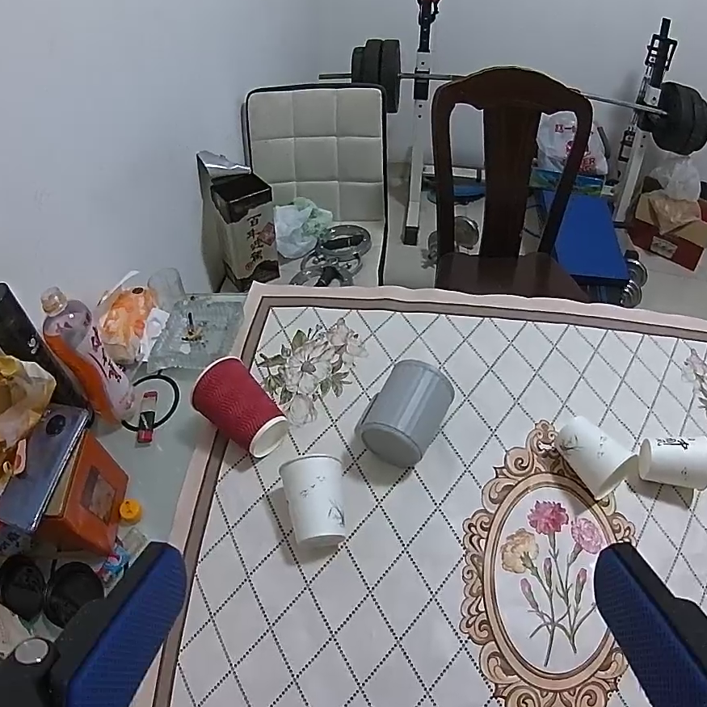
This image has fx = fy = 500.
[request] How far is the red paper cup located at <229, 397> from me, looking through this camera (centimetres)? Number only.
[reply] 56
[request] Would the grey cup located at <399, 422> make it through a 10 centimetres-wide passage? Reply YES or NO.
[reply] YES
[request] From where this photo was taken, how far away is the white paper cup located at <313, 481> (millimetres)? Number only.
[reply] 512
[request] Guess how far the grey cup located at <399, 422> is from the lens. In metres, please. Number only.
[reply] 0.54
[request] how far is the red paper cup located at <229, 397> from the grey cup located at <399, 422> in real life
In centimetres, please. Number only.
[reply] 20
